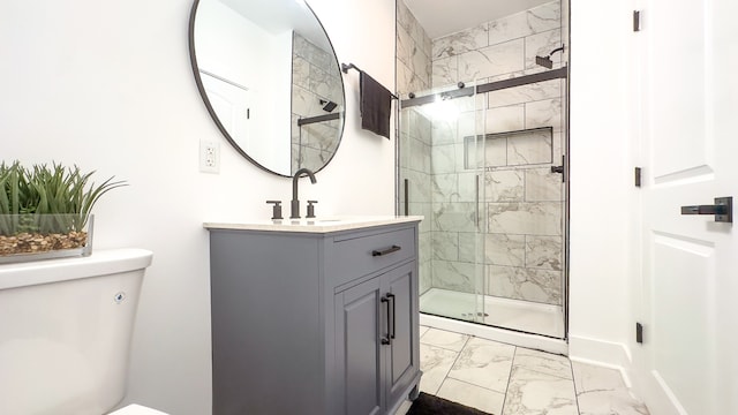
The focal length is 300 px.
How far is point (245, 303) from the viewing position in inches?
40.0

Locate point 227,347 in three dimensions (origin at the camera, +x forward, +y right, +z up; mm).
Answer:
(1073, -498, -494)

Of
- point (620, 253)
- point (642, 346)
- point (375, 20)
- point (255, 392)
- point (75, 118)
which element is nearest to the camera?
point (75, 118)

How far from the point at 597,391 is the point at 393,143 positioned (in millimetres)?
1970

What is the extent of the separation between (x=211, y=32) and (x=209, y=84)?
0.20 metres

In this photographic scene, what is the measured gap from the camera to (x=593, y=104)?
1752 mm

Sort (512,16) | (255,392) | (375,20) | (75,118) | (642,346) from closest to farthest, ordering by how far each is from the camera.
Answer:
1. (75,118)
2. (255,392)
3. (642,346)
4. (375,20)
5. (512,16)

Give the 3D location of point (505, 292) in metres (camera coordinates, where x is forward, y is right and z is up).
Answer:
(2.79, 1.25, -0.78)

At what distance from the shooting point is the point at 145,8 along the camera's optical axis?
941mm

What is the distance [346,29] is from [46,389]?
6.69 feet

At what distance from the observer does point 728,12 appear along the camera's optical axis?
2.56ft

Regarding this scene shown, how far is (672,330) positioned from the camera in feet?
3.59

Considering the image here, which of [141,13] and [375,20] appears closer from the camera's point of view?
[141,13]

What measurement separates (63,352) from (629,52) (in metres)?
2.40

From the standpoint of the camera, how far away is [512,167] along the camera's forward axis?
276cm

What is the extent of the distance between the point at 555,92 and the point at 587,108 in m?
0.93

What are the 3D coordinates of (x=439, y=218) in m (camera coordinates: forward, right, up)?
(2.76, 0.64, -0.10)

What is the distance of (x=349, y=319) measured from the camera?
969mm

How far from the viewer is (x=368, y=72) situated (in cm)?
214

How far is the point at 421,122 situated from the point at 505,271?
5.13 ft

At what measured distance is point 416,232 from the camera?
1.47 metres

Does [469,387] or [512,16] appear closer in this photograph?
[469,387]

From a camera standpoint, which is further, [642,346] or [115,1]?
[642,346]
